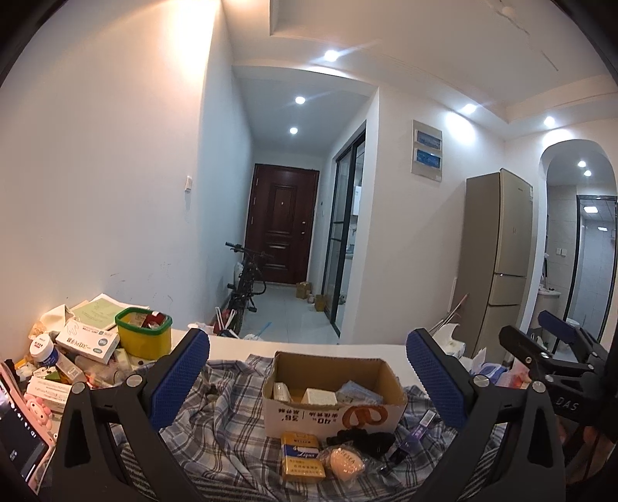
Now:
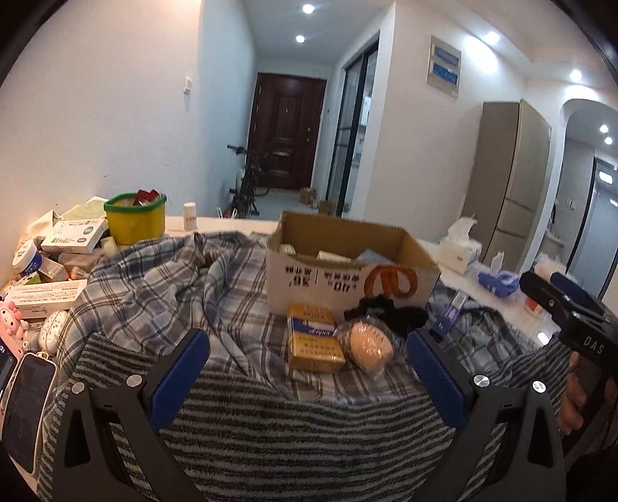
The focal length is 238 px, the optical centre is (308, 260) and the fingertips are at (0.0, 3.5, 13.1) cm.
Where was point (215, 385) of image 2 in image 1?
[230, 494]
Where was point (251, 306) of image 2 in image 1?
[252, 430]
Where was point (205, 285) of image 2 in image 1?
[214, 416]
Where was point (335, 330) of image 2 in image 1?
[318, 453]
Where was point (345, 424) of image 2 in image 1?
out of view
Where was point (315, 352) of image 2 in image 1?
[302, 470]
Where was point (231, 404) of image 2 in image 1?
out of view
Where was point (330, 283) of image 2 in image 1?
[314, 419]
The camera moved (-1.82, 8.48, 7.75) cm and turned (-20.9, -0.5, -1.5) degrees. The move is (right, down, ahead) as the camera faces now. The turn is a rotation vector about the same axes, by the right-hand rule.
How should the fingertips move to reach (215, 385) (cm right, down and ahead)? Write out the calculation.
In image 1: (230, 494)
Lens distortion: too large to triangulate
Estimated depth ~ 14.6 cm
Right of the camera ~ -6.8 cm
Down from the camera ~ 9.1 cm
From the fingertips = (right, down, depth) - fingertips = (-6.8, 9.1, 14.6) - (0.0, 3.5, 13.1) = (-6.8, 5.6, 1.5) cm
Between the fingers? no
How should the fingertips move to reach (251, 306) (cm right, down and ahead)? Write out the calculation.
In image 1: (252, 430)
Lens distortion: too large to triangulate
Estimated depth ~ 30.7 cm
Right of the camera ~ -7.6 cm
Down from the camera ~ 6.0 cm
From the fingertips = (right, down, depth) - fingertips = (-7.6, 6.0, 30.7) - (0.0, 3.5, 13.1) = (-7.6, 2.5, 17.6) cm
Between the fingers? no
